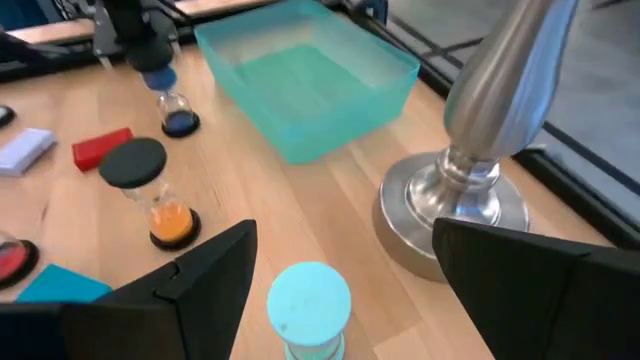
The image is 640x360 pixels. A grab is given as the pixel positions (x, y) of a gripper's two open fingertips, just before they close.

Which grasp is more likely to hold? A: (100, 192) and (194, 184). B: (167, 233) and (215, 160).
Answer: A

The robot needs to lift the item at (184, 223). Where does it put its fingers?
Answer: [[106, 208], [188, 164]]

